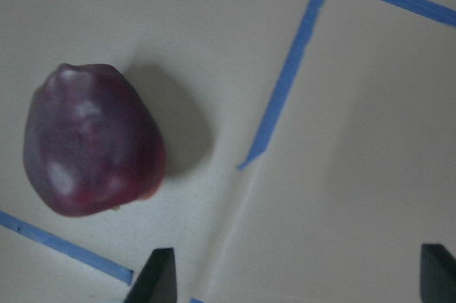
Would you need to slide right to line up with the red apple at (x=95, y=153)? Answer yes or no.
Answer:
No
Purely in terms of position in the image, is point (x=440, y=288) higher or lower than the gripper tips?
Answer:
Lower
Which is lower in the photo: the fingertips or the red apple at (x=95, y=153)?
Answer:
The fingertips
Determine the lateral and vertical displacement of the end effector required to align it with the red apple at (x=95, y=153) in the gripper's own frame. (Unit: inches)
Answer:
left by 4.2; up by 1.1
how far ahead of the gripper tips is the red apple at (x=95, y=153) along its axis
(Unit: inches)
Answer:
2.6
